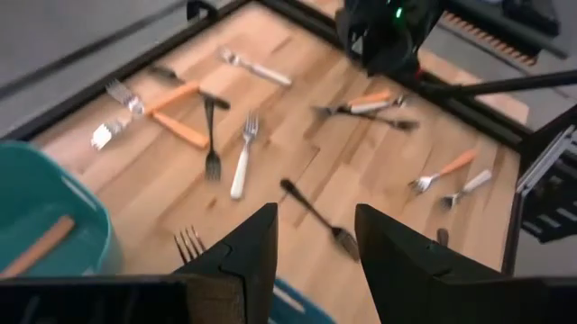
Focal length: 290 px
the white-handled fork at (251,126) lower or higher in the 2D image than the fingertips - higher
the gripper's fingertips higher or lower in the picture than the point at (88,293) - higher
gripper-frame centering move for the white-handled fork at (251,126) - 84 millimetres left; 59 millimetres down
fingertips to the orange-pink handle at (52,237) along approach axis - 220 millimetres
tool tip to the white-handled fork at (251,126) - 434 millimetres
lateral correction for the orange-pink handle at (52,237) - left
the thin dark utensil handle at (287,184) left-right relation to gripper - left
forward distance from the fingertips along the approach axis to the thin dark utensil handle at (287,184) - 346 millimetres
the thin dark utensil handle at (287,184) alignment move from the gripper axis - 18 millimetres left; 141 millimetres down
